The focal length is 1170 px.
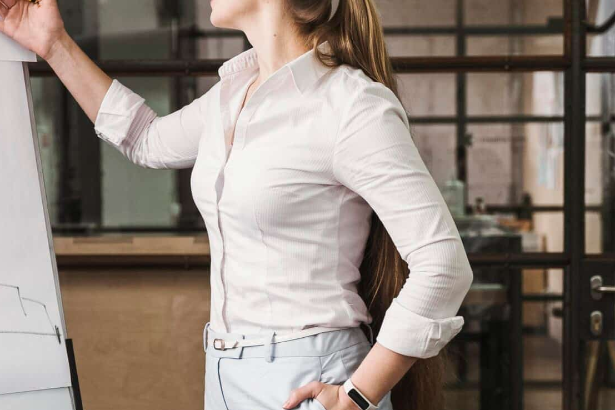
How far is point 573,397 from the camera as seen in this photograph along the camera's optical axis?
2.97 meters

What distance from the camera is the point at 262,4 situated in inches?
85.1

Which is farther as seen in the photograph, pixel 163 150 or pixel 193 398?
pixel 193 398

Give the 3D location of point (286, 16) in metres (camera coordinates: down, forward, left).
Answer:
(-0.35, 2.17, 0.04)

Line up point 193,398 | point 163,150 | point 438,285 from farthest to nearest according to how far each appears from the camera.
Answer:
point 193,398, point 163,150, point 438,285

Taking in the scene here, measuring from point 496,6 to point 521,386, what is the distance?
3.17 feet

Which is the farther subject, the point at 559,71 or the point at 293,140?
the point at 559,71

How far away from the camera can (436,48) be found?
296 cm

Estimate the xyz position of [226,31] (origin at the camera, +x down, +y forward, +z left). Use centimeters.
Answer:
(-43, 293, 20)

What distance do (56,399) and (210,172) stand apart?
1.86 ft

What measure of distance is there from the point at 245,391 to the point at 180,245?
3.04 feet

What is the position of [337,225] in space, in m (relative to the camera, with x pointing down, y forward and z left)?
(0.04, 2.09, -0.05)

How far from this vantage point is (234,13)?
218 centimetres

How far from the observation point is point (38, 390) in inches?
89.8

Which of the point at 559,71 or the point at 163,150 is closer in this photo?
the point at 163,150

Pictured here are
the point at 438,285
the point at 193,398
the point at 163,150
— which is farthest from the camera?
the point at 193,398

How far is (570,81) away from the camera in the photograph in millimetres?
2973

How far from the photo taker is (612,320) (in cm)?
298

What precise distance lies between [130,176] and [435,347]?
1.16 m

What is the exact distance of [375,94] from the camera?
6.82 feet

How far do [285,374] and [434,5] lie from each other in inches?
49.8

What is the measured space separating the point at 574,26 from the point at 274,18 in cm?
107

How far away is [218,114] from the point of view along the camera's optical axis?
225cm
